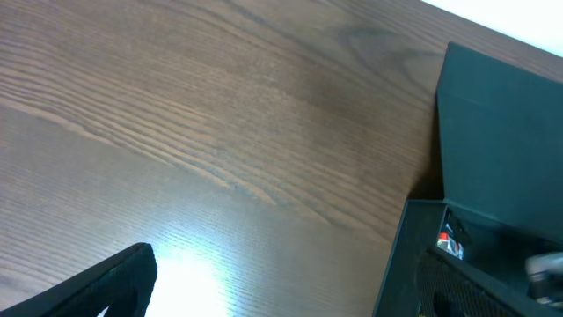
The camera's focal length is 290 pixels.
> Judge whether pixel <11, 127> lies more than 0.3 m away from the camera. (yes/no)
Yes.
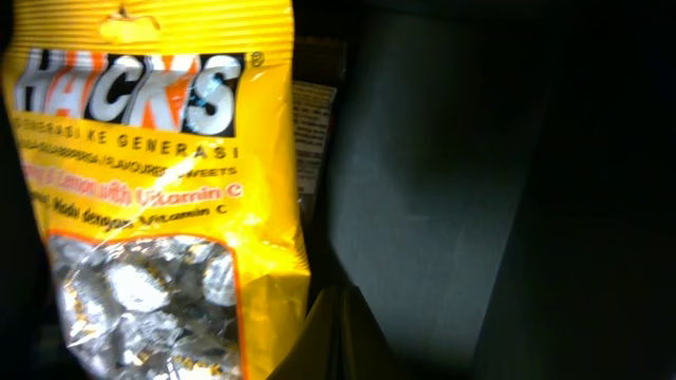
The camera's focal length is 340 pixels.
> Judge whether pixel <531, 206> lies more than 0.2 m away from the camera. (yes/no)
No.
